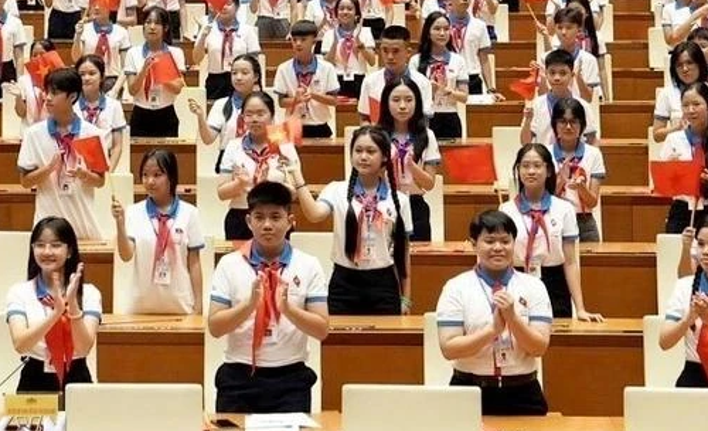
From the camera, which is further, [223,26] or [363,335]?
[223,26]

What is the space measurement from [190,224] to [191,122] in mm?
3277

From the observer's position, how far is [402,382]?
6714 millimetres

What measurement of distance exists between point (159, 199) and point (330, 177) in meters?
2.49

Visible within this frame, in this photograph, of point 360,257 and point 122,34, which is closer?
point 360,257

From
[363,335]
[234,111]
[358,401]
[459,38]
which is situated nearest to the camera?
[358,401]

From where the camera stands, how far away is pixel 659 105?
884 centimetres

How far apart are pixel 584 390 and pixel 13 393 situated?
86.2 inches

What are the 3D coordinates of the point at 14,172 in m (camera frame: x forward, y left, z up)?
(9.37, 1.77, 0.23)

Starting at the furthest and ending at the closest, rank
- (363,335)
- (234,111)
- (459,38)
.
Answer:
1. (459,38)
2. (234,111)
3. (363,335)

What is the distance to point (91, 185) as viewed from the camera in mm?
7772

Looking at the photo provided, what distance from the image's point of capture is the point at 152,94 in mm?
9877

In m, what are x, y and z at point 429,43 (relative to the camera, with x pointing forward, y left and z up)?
(9.50, -0.40, 0.91)

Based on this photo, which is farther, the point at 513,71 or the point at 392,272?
the point at 513,71

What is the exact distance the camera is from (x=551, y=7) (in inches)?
460

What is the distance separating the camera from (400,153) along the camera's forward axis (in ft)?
25.1

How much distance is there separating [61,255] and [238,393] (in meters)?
0.74

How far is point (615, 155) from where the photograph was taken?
9.44 m

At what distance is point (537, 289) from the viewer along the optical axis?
19.1ft

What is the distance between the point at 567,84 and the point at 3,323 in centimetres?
340

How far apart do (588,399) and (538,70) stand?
2495 millimetres

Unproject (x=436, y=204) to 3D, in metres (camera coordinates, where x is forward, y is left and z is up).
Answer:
(8.12, -0.37, 0.05)

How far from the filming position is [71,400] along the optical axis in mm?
5287
